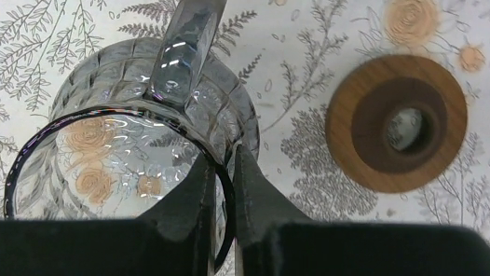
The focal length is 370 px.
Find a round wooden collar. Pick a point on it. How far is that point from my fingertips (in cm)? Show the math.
Where the fingertips would meet: at (223, 156), depth ≈ 14.9 cm
Round wooden collar: at (388, 85), depth ≈ 24.6 cm
Ahead = object depth - fingertip depth = 24.6 - 14.9 = 9.7 cm
Right of the fingertips ≈ 11.1 cm
Down from the fingertips ≈ -3.5 cm
Straight-line distance = √(ahead² + right² + down²) = √(9.7² + 11.1² + (-3.5)²) = 15.2 cm
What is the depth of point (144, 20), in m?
0.245
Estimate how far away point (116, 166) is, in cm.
22.3
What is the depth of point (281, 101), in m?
0.260
